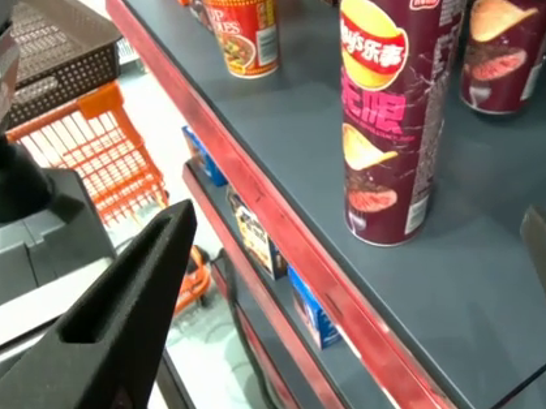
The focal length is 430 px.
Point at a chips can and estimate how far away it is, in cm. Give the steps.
Position in the image: (243, 26)
Endpoints: (216, 36), (276, 36)
Span in the image = 276 − 216 = 60 px
Physical span ≈ 6.5 cm
Distance from the camera = focal length × physical span ÷ span in the image = 430 × 6.5 ÷ 60 = 46.6 cm
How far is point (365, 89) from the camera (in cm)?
23.6
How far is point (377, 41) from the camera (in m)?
0.21
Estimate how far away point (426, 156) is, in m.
0.27
